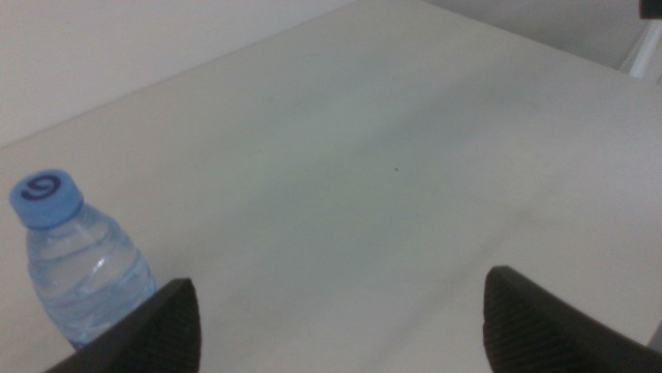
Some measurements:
the bottle near <80, 263> lateral offset from jaws:
14.4 centimeters left.
the bottle near <80, 263> ahead of fingertips along the gripper's pointing direction:
13.0 centimeters.
